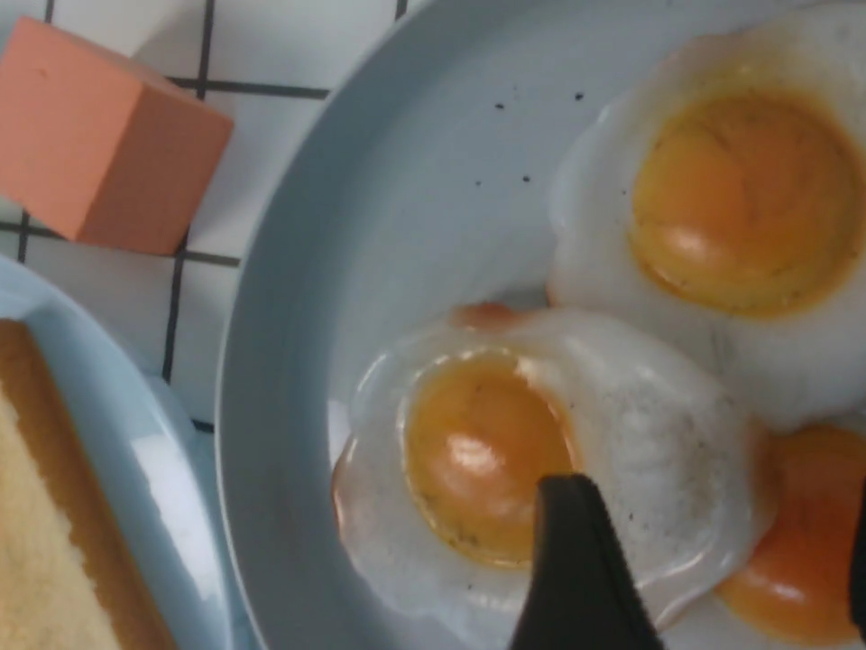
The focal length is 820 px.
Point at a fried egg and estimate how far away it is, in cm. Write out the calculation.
Location: (508, 398)
Endpoints: (334, 500), (765, 438)
Span in pixels = √((765 - 334)² + (500 - 438)²) = 435 px
Physical span ≈ 8.8 cm
Distance = focal length × physical span / span in pixels = 820 × 8.8 / 435 = 16.6 cm
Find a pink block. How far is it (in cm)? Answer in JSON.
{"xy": [95, 145], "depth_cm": 17.4}
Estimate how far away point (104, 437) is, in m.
0.21
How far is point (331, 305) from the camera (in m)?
0.19
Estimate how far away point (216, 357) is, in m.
0.20
